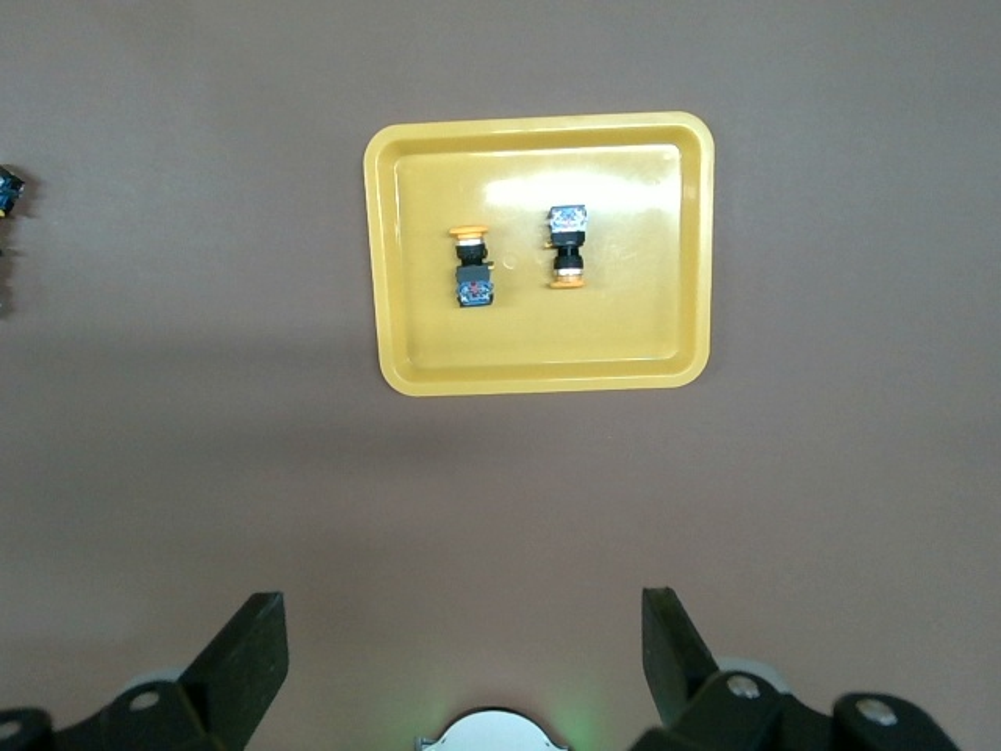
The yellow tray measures 33 cm across.
